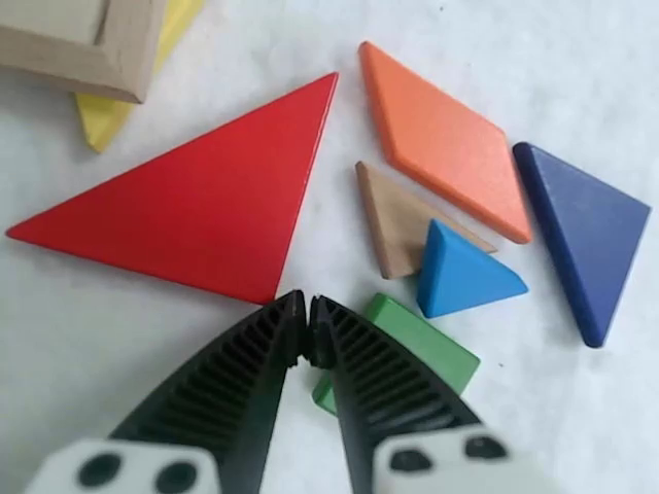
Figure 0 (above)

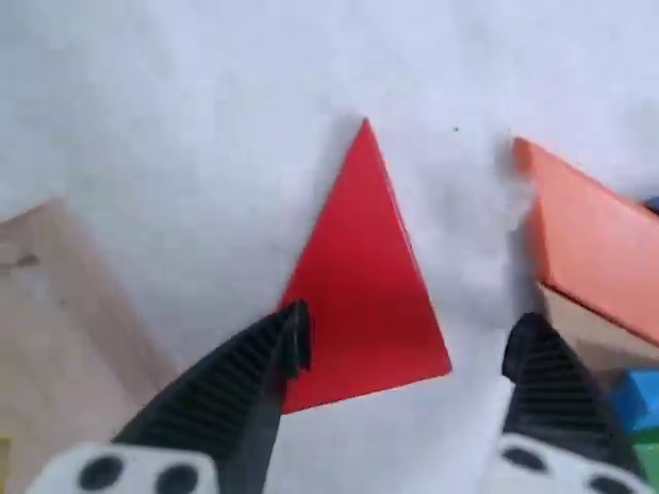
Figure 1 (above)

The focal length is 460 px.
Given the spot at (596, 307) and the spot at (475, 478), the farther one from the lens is the spot at (475, 478).
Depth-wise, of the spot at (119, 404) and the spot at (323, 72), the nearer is the spot at (323, 72).
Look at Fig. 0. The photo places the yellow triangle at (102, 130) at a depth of 0.116 m.
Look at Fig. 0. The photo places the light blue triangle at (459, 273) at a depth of 0.123 m.
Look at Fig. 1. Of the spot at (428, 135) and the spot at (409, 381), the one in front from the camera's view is the spot at (428, 135).
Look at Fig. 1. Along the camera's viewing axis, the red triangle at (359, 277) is 0.117 m out.
